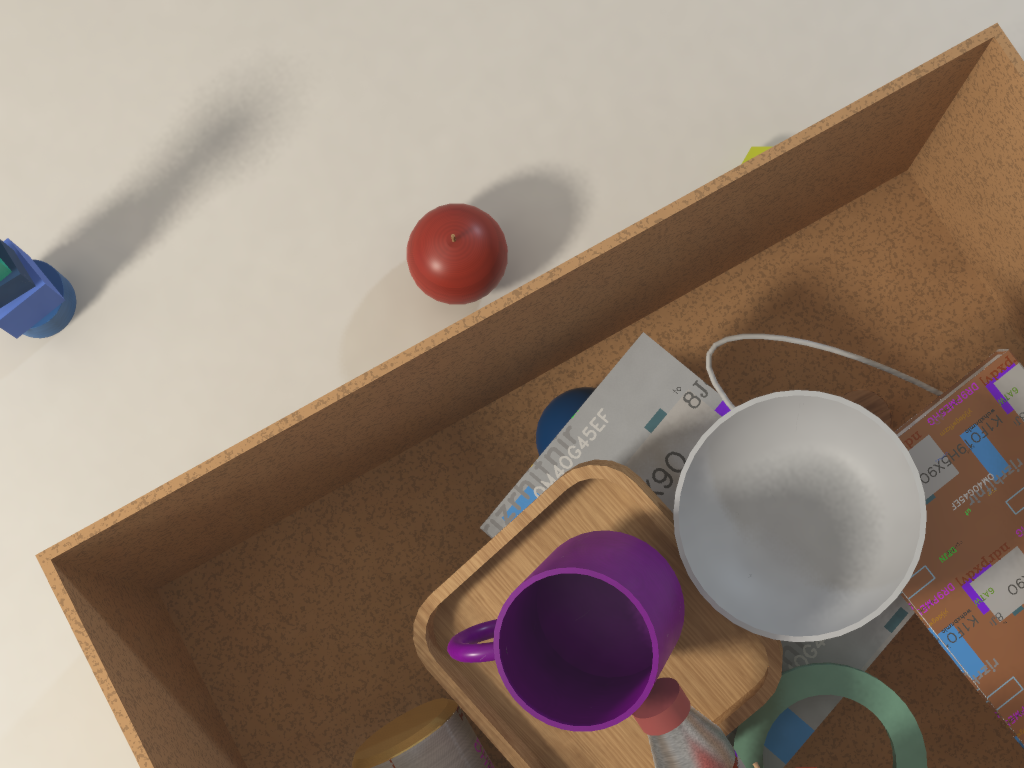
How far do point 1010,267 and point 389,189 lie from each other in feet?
1.384

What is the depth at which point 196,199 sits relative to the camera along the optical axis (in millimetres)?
1080

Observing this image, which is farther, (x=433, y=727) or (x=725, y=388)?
(x=725, y=388)

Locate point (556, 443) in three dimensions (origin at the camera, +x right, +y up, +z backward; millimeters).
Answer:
(28, -37, -958)

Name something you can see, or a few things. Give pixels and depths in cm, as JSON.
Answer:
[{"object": "bowl", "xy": [800, 516], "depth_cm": 87.2}]

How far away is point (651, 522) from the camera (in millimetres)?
895

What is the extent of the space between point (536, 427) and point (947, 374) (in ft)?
0.917

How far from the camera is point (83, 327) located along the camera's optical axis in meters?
1.063

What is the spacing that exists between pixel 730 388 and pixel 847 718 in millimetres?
229

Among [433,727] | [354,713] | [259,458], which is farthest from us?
[354,713]

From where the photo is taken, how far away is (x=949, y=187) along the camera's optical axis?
3.329 feet

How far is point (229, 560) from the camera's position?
3.360ft

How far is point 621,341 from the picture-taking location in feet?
3.432

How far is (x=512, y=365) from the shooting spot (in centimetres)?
96.9

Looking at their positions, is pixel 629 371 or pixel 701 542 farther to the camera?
pixel 629 371

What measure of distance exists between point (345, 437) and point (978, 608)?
0.381 m

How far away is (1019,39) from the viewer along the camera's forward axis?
1085 millimetres

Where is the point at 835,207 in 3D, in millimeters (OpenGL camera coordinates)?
(222, 121, -1051)
